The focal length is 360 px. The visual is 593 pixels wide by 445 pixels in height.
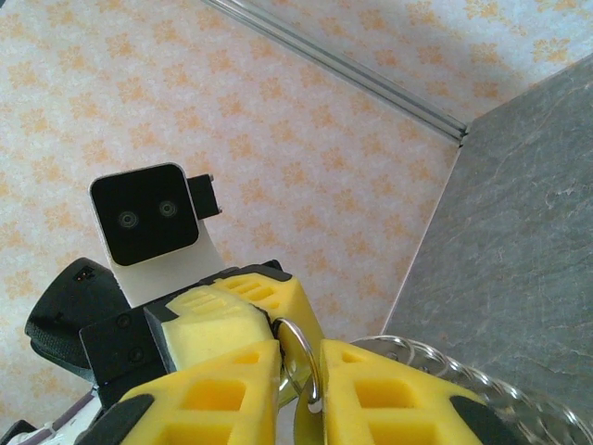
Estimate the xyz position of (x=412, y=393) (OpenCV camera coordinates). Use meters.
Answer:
(0.021, 0.033, 0.068)

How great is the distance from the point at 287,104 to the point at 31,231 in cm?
55.9

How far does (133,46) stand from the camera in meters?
0.728

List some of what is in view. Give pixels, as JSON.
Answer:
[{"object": "keyring", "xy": [301, 357]}, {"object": "beaded length", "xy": [463, 382]}]

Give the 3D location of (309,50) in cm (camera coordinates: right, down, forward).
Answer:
(1.9, -35.8, 76.4)

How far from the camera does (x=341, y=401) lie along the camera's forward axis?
0.062 meters

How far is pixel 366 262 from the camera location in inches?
30.76

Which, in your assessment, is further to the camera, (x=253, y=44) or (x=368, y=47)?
(x=253, y=44)

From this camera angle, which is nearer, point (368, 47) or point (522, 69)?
point (522, 69)

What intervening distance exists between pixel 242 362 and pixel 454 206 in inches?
25.36

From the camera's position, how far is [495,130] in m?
0.643

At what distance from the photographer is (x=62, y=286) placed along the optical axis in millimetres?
214

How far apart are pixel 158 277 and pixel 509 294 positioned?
41.8 cm

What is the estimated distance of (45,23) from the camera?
2.309 ft

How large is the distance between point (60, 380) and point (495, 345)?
0.741 metres

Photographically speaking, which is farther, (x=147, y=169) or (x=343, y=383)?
(x=147, y=169)

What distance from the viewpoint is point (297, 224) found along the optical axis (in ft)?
2.500

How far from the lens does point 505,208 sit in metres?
0.513
